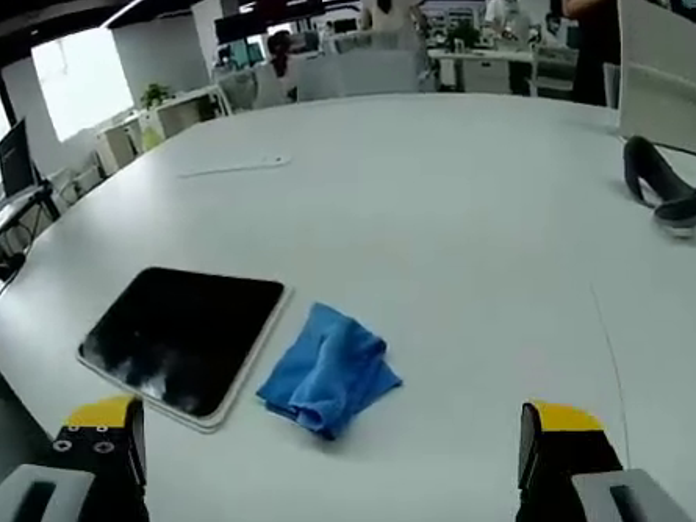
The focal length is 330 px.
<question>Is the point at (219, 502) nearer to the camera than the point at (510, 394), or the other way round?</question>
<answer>the point at (219, 502)</answer>
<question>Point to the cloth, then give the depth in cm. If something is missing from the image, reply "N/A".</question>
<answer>(329, 369), 21.2 cm</answer>
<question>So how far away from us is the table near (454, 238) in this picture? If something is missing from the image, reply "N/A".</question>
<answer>35.6 cm</answer>
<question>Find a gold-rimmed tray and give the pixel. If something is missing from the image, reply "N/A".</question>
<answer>N/A</answer>
